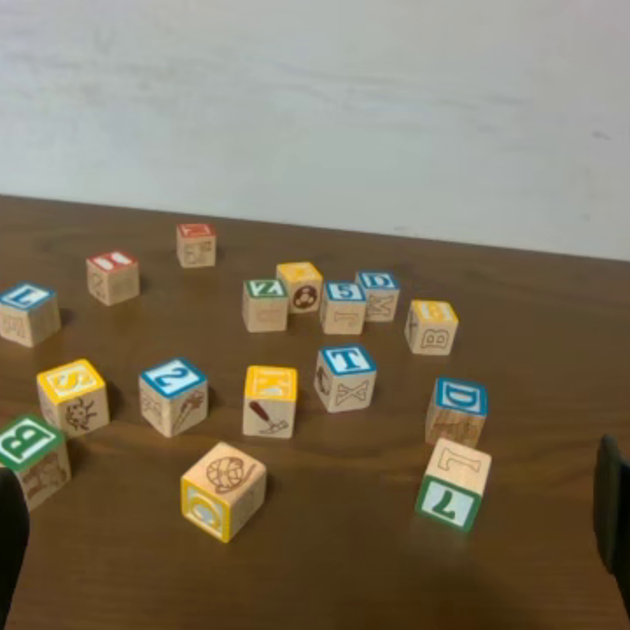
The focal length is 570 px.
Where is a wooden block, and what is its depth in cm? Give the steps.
Location: (226, 478)
Edge pixels: (194, 523), (251, 456)
Span in the image = √((251 - 194)² + (523 - 456)²) = 88 px
Physical span ≈ 4.2 cm
Depth = focal length × physical span / span in the image = 570 × 4.2 / 88 = 27.2 cm
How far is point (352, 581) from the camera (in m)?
0.266
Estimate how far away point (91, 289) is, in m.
0.449
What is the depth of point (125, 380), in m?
0.370
